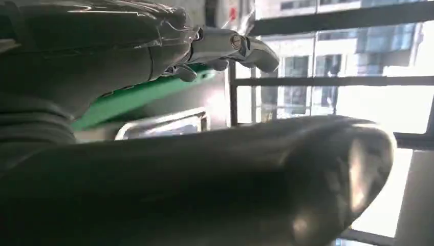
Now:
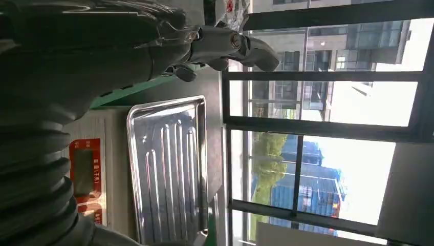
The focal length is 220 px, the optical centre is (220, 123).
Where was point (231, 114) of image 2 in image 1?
[239, 121]
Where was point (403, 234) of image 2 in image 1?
out of view
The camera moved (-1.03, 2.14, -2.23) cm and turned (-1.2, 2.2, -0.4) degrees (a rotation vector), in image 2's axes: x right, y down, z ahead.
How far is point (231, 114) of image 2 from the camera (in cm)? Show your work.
Same point in image 1: (239, 121)
Lens distortion: small
Corrected for the turn = (239, 121) rotated by (1.2, -2.2, 0.4) degrees = (231, 117)
Parallax in y = 117 - 114 = 3 px, too small to triangulate
Estimated depth ~ 312.0 cm
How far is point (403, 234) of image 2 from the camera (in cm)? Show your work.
Same point in image 1: out of view, so can't triangulate
Estimated depth ~ 243.5 cm
